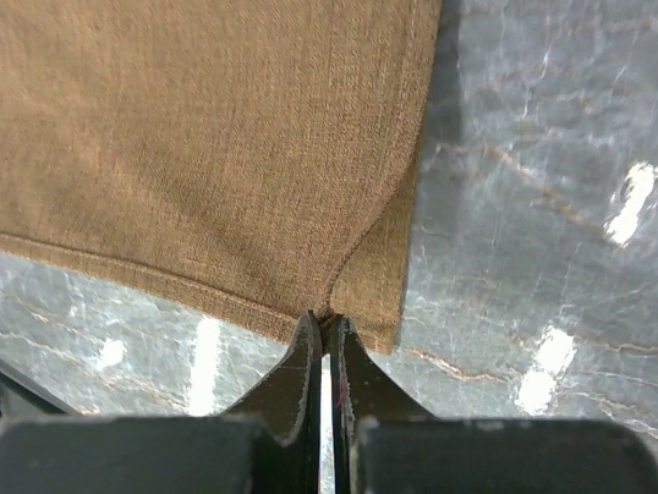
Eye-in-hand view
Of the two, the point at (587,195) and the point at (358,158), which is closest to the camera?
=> The point at (587,195) is nearer.
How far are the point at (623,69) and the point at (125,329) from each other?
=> Just about 0.276 meters.
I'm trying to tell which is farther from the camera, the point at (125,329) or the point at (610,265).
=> The point at (125,329), it's more distant.
